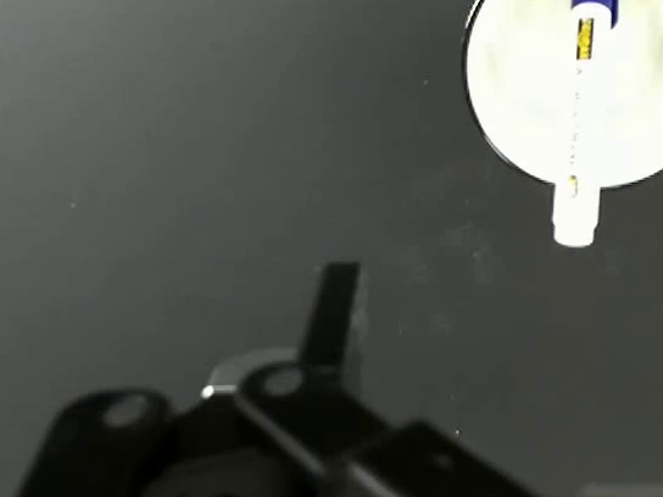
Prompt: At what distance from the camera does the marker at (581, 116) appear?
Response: roughly 310 millimetres

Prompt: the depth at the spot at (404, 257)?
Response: roughly 437 millimetres

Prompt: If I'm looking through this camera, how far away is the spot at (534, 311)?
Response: roughly 439 millimetres

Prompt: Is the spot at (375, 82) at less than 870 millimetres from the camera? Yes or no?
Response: yes

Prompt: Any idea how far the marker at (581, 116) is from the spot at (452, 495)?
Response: roughly 246 millimetres

